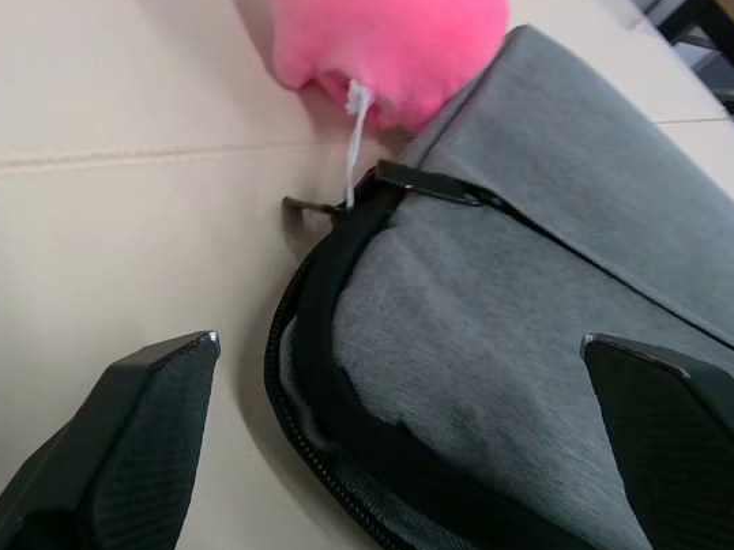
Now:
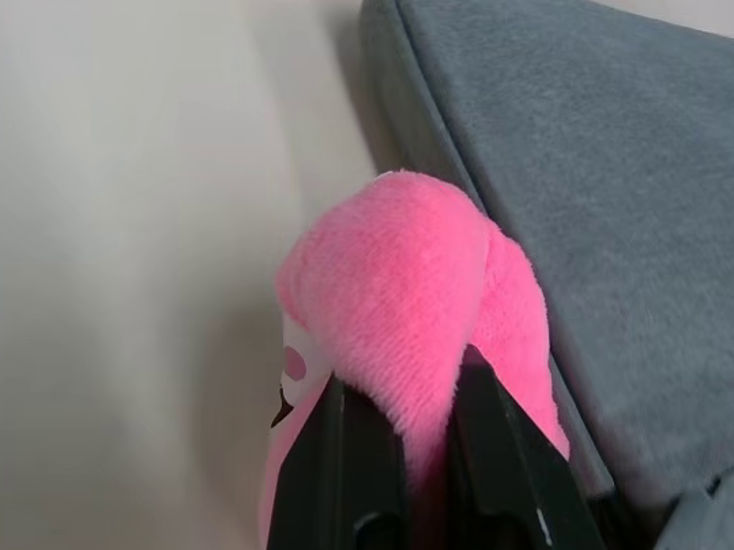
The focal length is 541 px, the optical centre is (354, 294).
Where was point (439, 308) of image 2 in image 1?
moved
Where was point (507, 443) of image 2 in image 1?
on the gripper
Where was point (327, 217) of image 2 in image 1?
moved
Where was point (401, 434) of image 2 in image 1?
moved
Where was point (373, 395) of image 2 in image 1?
moved
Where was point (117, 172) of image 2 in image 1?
out of view
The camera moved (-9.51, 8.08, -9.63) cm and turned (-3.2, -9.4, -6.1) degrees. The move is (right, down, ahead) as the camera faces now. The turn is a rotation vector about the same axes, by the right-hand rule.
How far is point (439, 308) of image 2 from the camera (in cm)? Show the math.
Same point in image 1: it moved, so can't triangulate
Estimated depth ≈ 7.0 cm
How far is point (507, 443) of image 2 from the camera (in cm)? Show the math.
Same point in image 1: it moves with the camera, so can't triangulate
Estimated depth ≈ 6.3 cm
